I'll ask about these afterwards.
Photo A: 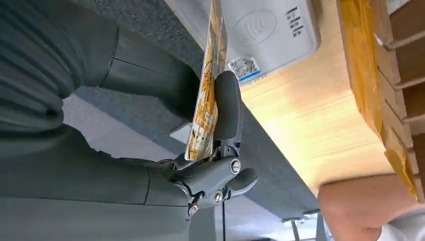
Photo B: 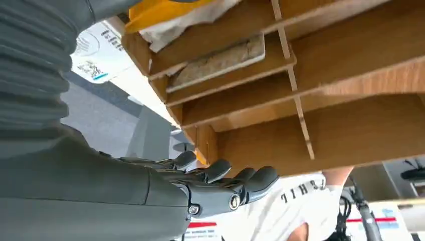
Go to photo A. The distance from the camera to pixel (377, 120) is 18 cm.
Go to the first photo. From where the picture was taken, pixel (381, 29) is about 12 cm away.
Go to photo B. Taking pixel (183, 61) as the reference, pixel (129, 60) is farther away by 6 cm.
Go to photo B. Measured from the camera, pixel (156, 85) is 17 cm away.
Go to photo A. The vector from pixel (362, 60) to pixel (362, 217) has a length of 40 cm.
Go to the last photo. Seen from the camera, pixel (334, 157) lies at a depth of 20 cm.
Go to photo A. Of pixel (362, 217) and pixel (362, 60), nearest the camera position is pixel (362, 60).
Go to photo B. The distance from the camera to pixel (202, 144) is 22 cm.
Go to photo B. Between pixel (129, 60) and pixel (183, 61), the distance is 9 cm.
